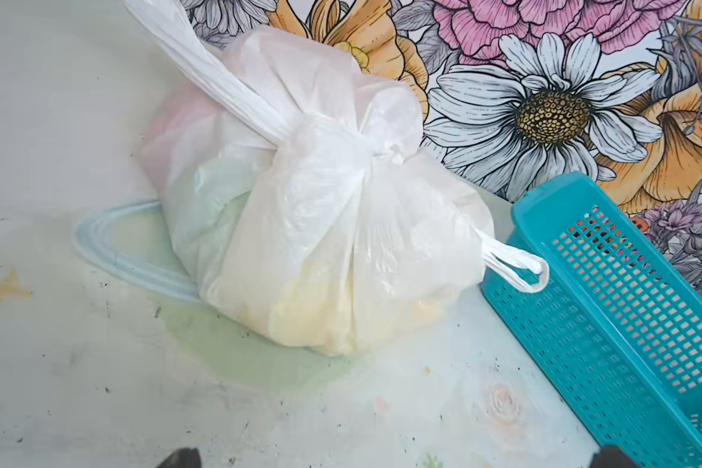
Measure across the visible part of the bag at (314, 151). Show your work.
True span ≈ 20.1 cm
Endpoints: (179, 257), (402, 83)
Span in pixels = √((402 - 179)² + (257 - 83)²) = 283 px
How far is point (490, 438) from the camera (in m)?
0.350
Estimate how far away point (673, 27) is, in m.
0.483
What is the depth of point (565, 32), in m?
0.488
